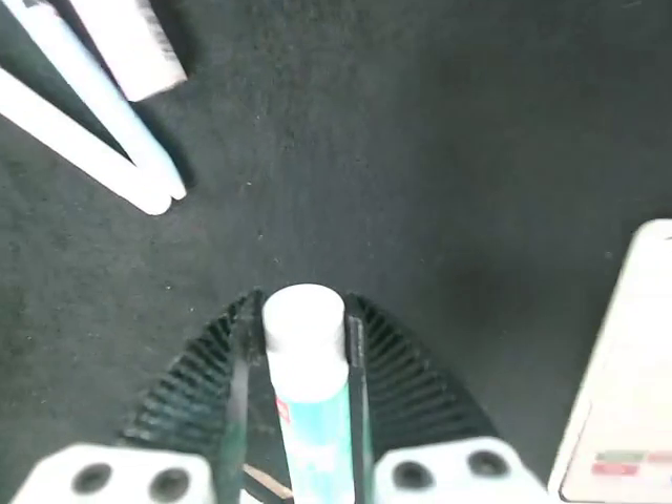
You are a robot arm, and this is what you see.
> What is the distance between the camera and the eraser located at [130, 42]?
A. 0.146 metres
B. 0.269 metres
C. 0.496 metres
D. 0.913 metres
A
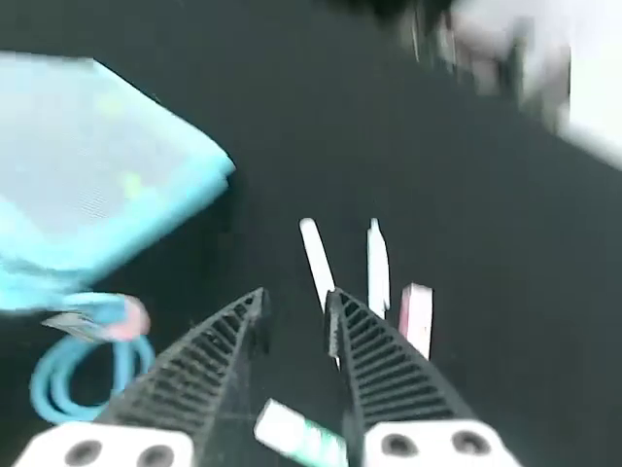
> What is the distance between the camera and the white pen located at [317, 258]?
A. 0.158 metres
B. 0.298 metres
B
